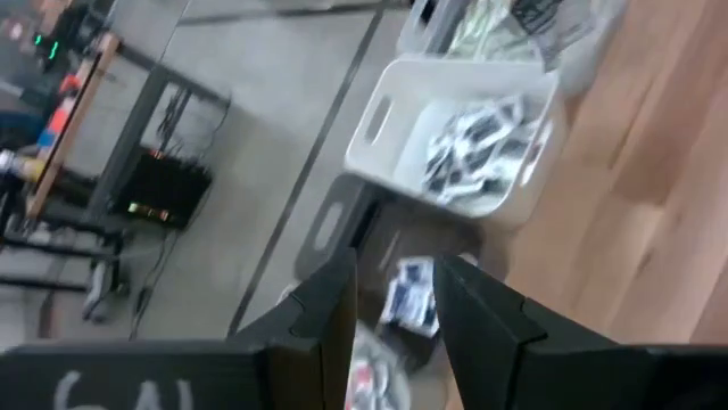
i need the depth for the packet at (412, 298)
Roughly 38.4 cm
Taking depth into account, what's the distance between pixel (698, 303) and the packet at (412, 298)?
Roughly 22.7 cm
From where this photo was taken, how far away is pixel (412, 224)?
Roughly 42.9 cm
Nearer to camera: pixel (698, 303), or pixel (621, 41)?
Pixel (698, 303)
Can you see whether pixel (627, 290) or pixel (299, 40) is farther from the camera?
Pixel (299, 40)
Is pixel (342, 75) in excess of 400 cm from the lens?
No
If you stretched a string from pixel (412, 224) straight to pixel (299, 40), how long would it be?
Roughly 238.7 cm
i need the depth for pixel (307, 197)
Roughly 192.3 cm
